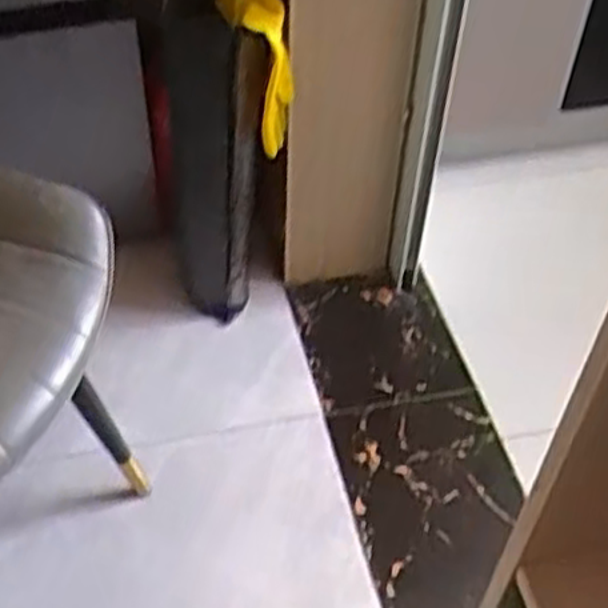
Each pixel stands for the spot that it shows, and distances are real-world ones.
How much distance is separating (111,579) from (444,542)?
0.522 metres

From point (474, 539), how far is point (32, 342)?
30.39 inches

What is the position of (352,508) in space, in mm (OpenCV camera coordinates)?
(74, 311, 1402)

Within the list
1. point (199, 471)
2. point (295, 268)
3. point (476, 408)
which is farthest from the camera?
point (295, 268)

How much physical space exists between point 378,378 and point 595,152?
2.892 feet

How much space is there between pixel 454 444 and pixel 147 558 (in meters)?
0.538

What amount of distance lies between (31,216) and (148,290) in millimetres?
717

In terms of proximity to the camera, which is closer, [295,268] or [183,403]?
[183,403]

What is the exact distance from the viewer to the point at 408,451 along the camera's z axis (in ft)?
5.063

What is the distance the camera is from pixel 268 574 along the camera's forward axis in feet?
4.271

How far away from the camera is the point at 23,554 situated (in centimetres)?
136.3

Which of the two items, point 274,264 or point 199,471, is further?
point 274,264

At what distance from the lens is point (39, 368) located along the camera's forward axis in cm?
102.4

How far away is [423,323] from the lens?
1.746 m

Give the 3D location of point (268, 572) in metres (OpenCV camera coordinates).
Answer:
(-0.050, 0.384, 1.302)

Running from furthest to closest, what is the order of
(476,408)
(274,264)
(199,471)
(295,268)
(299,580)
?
(295,268), (274,264), (476,408), (199,471), (299,580)

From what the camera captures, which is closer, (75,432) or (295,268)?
(75,432)

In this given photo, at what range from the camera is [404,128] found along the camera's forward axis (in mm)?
1624

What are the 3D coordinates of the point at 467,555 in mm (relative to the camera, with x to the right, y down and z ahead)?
(254, 393, 1456)

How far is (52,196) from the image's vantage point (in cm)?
111.5

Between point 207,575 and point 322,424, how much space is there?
1.167ft

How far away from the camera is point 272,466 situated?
1.456 metres

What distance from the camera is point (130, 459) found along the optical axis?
1.374 metres
